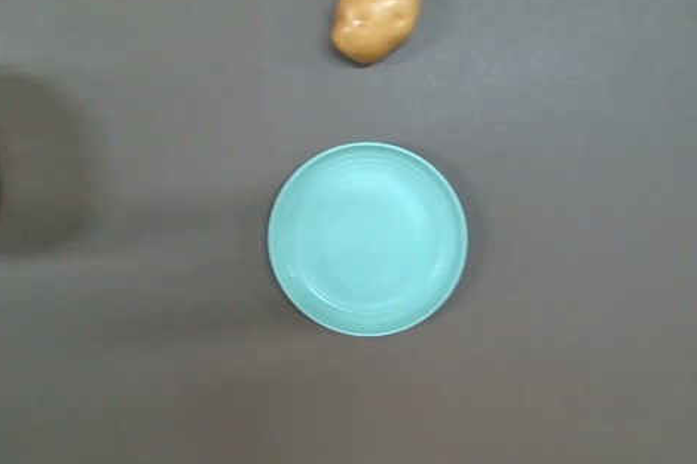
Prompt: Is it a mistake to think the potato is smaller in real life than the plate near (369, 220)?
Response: no

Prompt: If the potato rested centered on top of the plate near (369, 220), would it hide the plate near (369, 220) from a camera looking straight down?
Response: no

